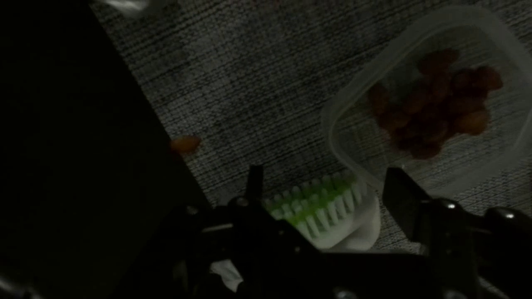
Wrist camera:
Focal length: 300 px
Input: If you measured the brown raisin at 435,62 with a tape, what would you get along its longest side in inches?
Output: 0.9in
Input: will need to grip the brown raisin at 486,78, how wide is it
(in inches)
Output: 0.6in
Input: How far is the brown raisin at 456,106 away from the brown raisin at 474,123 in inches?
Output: 0.5in
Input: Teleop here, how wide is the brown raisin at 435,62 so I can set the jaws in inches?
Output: 0.5in
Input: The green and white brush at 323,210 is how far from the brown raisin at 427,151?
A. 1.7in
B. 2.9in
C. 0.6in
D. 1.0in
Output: B
